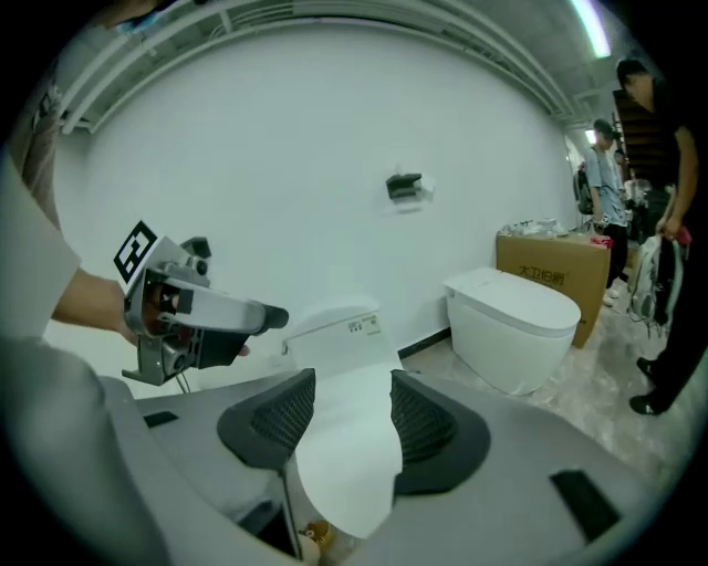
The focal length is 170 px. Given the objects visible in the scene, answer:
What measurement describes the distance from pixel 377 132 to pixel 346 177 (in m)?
0.341

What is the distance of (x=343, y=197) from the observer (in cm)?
77.7

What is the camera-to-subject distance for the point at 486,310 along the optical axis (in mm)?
633

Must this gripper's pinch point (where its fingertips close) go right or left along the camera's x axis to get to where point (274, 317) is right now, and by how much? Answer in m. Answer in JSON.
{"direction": "left", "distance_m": 0.088}

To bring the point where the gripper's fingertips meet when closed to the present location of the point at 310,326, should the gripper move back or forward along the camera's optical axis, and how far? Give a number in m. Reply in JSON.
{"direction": "forward", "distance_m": 0.469}

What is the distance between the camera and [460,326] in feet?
2.835

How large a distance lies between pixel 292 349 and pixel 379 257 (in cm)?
62.6

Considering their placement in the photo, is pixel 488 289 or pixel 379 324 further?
pixel 488 289

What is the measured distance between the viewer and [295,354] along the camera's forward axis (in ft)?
1.888

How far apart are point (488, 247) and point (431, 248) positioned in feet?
1.899

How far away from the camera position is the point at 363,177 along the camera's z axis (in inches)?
30.48

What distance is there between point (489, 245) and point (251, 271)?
5.293 feet

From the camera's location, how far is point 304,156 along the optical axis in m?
0.684

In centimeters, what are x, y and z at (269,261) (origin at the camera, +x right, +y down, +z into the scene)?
(-42.2, -11.2, 76.7)

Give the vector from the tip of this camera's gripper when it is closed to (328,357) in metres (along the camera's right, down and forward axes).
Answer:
(-0.094, 0.223, 0.487)

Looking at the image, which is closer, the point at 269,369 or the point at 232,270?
the point at 232,270

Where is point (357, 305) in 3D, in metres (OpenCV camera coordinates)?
(0.010, 0.077, 0.590)

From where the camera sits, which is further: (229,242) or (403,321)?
(403,321)

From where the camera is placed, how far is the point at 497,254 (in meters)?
1.097

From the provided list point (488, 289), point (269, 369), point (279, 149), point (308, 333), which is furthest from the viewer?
point (269, 369)

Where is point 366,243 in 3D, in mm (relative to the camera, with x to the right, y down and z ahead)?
(62, -212, 862)

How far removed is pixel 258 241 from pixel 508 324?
1170 mm

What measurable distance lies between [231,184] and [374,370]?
3.453ft

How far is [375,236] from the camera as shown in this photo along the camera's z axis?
0.863 meters

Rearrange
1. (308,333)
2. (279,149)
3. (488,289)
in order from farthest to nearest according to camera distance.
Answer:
(488,289), (279,149), (308,333)

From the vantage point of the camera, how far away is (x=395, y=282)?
95.3 cm

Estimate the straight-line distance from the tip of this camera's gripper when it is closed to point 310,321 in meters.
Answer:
0.500
